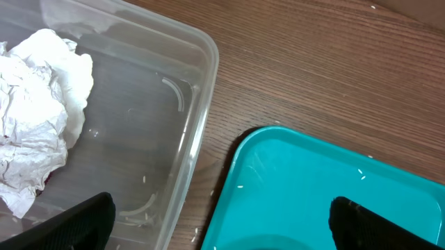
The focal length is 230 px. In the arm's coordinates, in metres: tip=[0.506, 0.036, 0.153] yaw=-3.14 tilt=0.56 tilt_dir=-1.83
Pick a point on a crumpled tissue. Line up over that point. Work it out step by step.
Crumpled tissue: at (38, 132)
Going straight down, the gripper lands at: (199, 168)
Gap right in the picture ≈ -0.132 m
Gap up in the picture ≈ 0.034 m
Picture right, in the arm's axes = (cos(yaw), sin(yaw)) = (cos(-3.14), sin(-3.14)) = (-1.000, -0.002)
Picture up, in the arm's axes = (-sin(yaw), cos(yaw)) = (0.002, -1.000)
Move = gap right · picture right + gap up · picture up = -0.132 · (-1.000, -0.002) + 0.034 · (0.002, -1.000) = (0.132, -0.034) m
New position = tip + move = (0.506, 0.036) + (0.132, -0.034) = (0.638, 0.002) m
Length of the move = √(0.132² + (-0.034)²) = 0.136 m
Lined up to begin with (within 0.02 m)? 0.136 ≥ 0.02, so no
